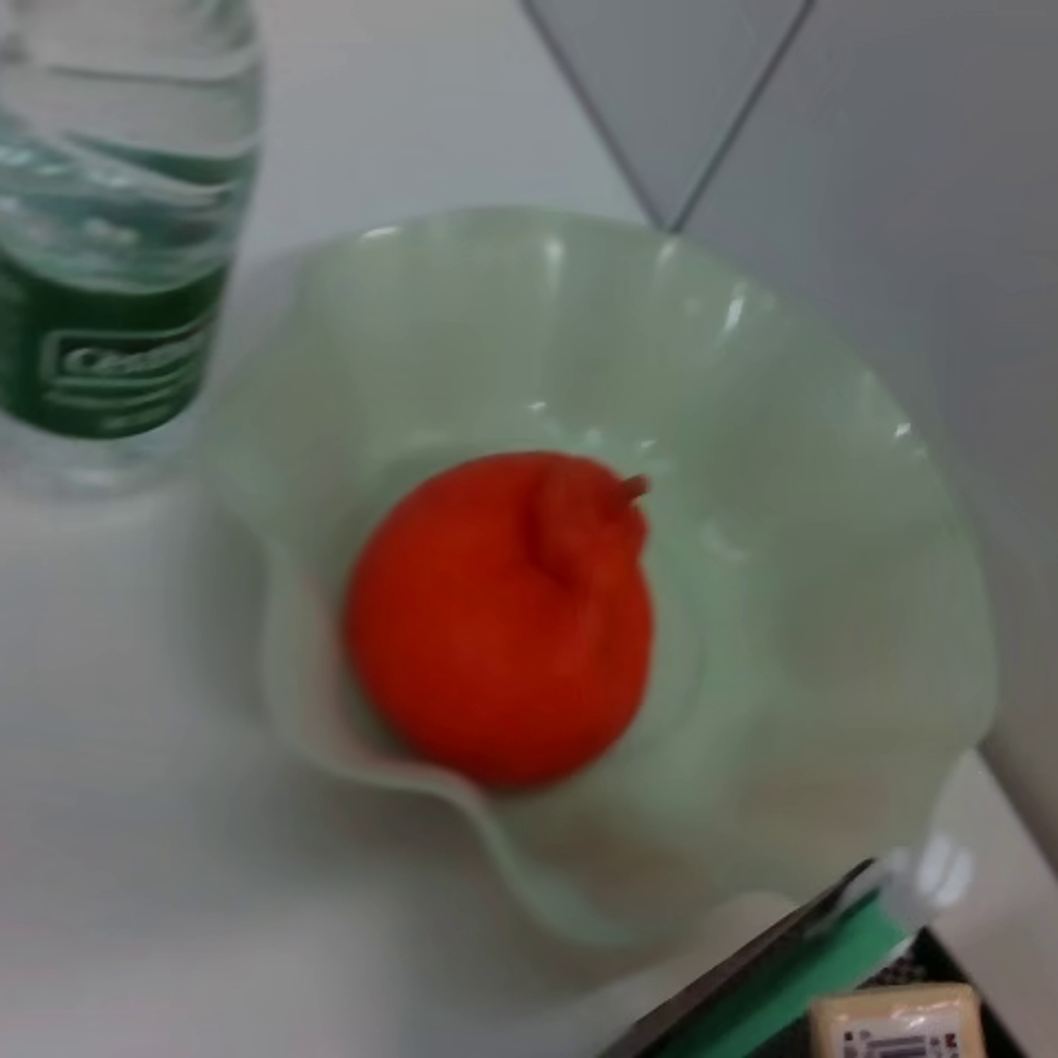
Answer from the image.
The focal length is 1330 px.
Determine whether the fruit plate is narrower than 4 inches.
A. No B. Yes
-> A. No
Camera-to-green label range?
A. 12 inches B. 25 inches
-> A. 12 inches
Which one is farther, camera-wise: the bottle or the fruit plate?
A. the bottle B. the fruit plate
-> B. the fruit plate
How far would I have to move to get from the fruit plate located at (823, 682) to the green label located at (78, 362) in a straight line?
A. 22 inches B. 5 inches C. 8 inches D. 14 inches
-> C. 8 inches
